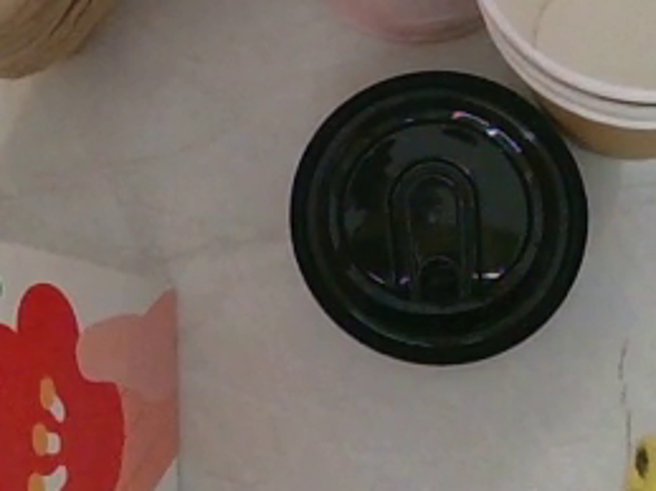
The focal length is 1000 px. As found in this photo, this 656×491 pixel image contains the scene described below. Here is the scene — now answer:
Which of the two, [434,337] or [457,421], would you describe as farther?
[457,421]

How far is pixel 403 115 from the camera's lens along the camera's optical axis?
1.043ft

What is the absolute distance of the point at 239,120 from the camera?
1.245 feet

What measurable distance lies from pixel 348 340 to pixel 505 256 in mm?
67

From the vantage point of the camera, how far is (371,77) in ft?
1.217

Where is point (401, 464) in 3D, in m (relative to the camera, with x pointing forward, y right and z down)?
(0.347, 0.024, 0.072)

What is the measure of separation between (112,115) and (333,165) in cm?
11.8

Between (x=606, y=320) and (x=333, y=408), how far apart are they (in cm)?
9.6

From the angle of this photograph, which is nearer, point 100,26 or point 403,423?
point 403,423

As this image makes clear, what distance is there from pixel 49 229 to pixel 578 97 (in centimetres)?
22.3

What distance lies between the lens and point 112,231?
383mm

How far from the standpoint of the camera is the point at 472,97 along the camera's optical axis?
310 mm

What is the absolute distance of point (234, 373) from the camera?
0.364m

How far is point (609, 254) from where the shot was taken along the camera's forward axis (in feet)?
1.124

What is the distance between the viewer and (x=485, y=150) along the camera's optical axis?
32.1 centimetres

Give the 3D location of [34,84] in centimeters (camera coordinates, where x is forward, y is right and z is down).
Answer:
(40.2, -12.2, -6.7)

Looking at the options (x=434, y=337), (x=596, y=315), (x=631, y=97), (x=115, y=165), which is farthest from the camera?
(x=115, y=165)
